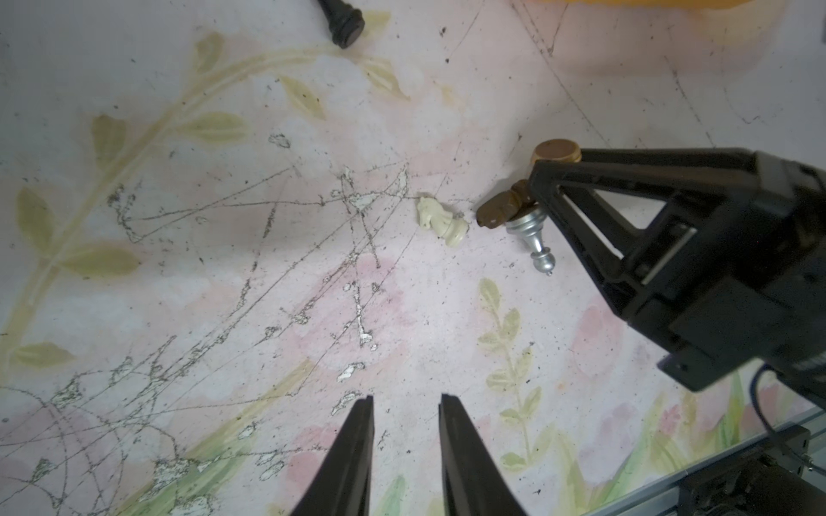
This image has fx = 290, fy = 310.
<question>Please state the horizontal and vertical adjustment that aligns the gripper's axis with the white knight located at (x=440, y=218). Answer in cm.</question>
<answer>1.9 to the right, 2.8 up</answer>
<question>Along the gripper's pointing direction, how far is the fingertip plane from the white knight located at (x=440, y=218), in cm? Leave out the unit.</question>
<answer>9.7</answer>
